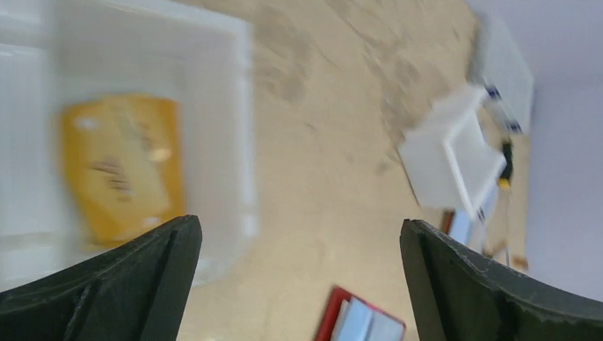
(1) Pixel (566, 15): how much farther than pixel (207, 55) in inches?
Solution: 14.3 in
(2) Seen from the camera, which is farther off, pixel (83, 155) or pixel (394, 119)?
Solution: pixel (394, 119)
(3) Which is further off, pixel (1, 92) or pixel (565, 126)?
Solution: pixel (565, 126)
(4) Can you tell how far pixel (363, 132) is from the camera in inches?
Solution: 17.8 in
(5) distance from pixel (363, 132) to pixel (565, 126) in inches?
Solution: 27.5 in
(6) Based on this photo, what's the distance between pixel (394, 119) and pixel (207, 55) in inches?
Solution: 11.7 in
